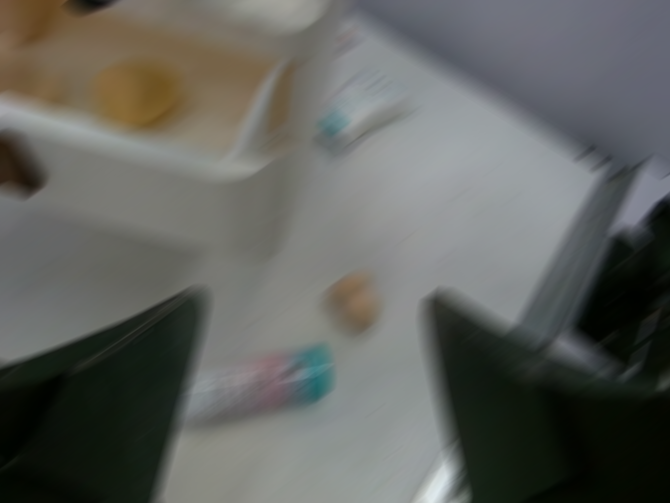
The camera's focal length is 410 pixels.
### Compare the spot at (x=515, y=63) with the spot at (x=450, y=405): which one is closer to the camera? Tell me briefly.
The spot at (x=450, y=405), I think.

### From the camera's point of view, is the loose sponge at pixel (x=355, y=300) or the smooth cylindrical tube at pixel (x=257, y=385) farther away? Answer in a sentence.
I'd go with the loose sponge.

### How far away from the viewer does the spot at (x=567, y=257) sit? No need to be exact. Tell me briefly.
52 cm or so.

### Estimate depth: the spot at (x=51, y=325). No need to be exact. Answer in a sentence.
The camera is 36 cm from the spot at (x=51, y=325).

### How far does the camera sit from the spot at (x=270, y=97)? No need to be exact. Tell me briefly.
Around 25 cm.

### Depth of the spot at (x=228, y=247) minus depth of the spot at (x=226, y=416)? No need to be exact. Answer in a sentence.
My estimate is -8 cm.

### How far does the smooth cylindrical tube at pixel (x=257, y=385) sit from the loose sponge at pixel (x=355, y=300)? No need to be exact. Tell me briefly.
Somewhere around 12 cm.

